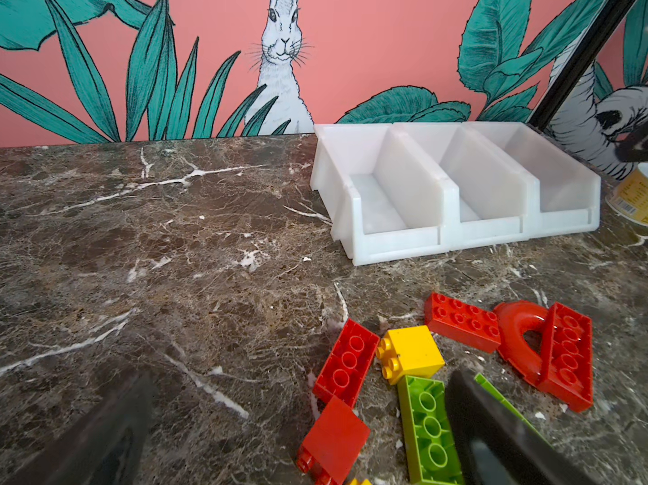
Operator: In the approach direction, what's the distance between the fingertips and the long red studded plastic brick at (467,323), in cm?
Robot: 15.7
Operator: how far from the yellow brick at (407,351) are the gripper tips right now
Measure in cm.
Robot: 19.3
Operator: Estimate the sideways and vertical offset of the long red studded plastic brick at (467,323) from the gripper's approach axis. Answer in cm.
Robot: right 16.8, then down 13.5
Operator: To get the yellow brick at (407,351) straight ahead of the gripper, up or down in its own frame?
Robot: down
